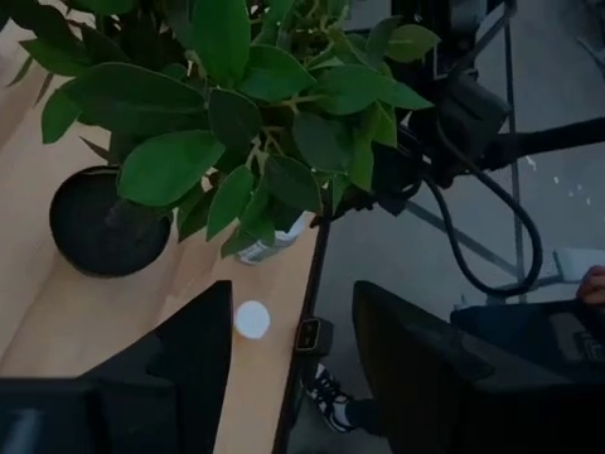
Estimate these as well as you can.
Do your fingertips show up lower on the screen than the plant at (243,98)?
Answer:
Yes.
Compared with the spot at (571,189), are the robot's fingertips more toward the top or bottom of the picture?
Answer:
The robot's fingertips are closer to the bottom edge than the spot at (571,189).
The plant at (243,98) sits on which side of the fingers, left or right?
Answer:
To reach the plant at (243,98), the hand has to go left.
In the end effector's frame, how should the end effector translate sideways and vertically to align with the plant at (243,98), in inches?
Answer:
To center the plant at (243,98) on the tool axis, the gripper moves 0.6 in left and 2.0 in up.
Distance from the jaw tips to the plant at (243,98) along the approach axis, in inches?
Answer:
The approach-axis offset between the TCP and the plant at (243,98) is 2.1 in.
